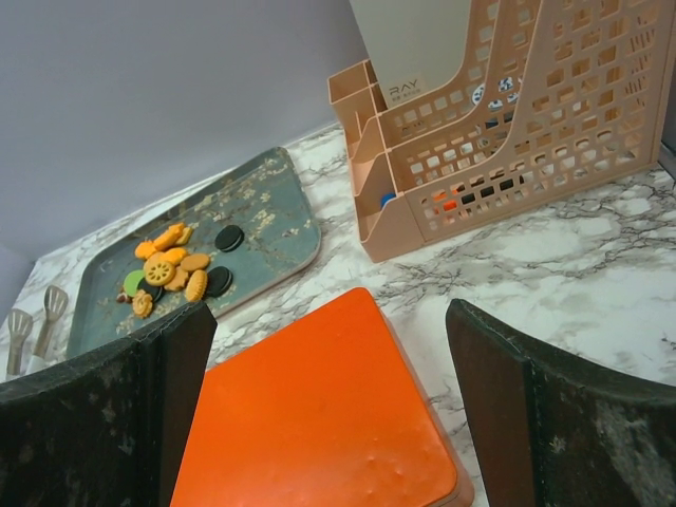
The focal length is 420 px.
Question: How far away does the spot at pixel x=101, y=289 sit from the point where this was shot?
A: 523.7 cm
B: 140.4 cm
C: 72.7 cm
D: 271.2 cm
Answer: C

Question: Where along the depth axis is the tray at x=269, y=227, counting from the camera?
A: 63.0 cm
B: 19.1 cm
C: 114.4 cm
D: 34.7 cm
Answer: A

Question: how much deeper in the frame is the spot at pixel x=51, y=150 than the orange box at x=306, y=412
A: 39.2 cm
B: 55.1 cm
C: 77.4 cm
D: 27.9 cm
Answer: A

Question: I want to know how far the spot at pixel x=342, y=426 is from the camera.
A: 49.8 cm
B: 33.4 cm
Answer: B

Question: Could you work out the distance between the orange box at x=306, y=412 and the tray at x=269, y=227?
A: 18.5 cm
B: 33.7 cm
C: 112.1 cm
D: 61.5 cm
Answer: B

